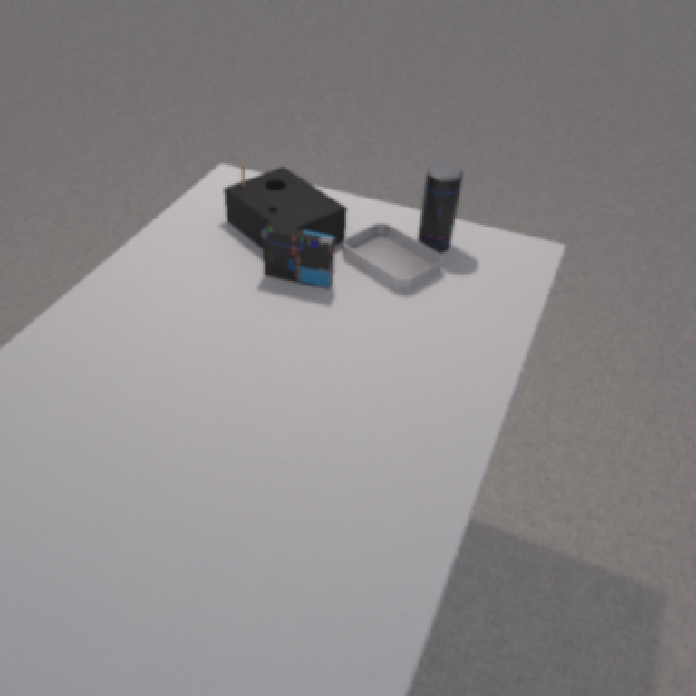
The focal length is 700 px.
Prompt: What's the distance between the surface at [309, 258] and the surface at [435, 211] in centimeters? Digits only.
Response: 20.8

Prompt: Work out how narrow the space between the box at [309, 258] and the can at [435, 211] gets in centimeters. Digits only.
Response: 16.2

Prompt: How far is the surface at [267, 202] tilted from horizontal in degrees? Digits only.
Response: 1

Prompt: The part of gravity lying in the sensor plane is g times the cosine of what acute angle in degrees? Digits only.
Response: 42

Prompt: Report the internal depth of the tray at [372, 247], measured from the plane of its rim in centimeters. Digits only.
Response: 2.0

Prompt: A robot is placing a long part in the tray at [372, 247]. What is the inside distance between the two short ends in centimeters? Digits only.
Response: 13.2

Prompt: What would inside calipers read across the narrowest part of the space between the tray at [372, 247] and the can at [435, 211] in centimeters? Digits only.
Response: 1.0

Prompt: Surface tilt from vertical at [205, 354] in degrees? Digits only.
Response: 90

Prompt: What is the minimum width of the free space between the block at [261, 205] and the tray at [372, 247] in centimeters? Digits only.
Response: 2.0

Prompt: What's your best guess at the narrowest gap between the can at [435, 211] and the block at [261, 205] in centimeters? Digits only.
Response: 11.4

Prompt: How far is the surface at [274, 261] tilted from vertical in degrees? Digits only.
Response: 0

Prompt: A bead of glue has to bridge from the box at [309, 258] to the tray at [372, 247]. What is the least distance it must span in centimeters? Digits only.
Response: 5.3

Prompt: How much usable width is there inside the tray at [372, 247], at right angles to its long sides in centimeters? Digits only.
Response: 8.9

